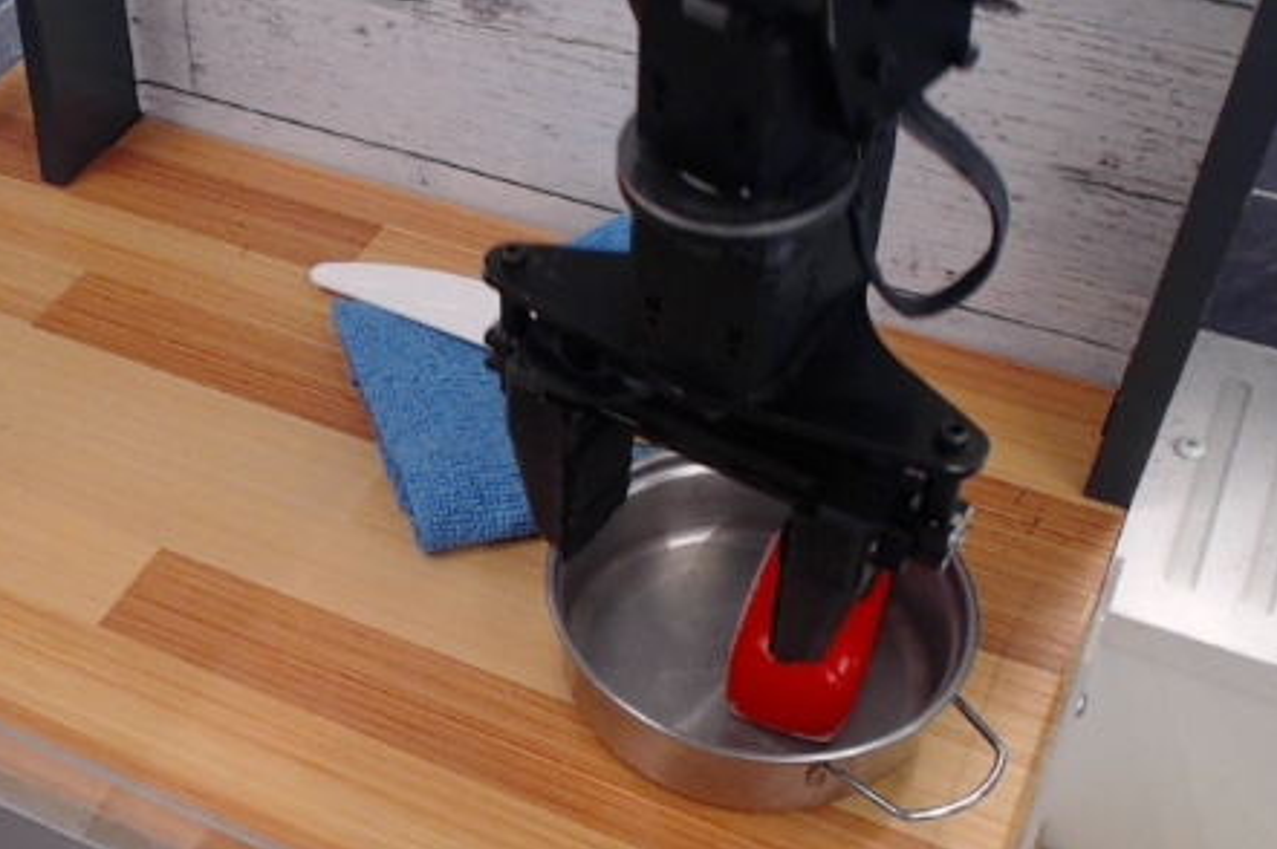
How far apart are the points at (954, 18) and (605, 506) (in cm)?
14.0
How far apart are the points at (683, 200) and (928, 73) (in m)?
0.044
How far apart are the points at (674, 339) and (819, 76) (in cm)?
6.0
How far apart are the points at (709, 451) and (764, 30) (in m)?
0.101
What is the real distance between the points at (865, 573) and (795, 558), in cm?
1.3
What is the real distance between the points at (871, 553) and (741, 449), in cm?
3.2
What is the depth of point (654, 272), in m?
0.309
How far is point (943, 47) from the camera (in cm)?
28.0
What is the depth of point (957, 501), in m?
0.320
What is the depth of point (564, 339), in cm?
34.7
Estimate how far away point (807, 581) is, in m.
0.331
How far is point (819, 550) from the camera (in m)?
0.324
